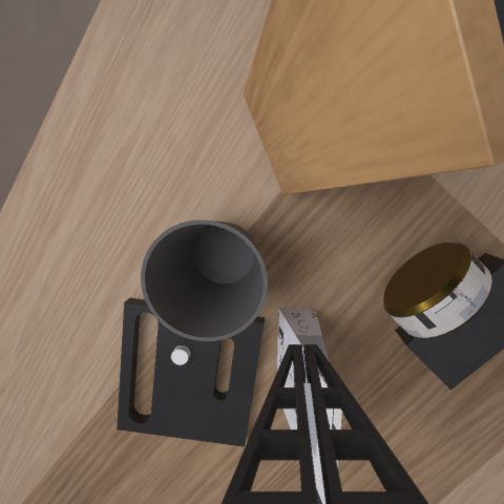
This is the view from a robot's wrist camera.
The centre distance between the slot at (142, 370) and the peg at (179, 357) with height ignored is 4.6 cm.
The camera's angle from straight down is 14 deg.
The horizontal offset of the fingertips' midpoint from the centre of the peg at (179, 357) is 14.9 cm.
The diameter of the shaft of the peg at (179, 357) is 1.6 cm.
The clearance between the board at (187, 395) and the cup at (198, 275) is 2.5 cm.
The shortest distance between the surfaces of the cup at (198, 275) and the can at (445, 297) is 11.1 cm.
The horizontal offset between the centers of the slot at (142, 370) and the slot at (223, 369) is 8.2 cm.
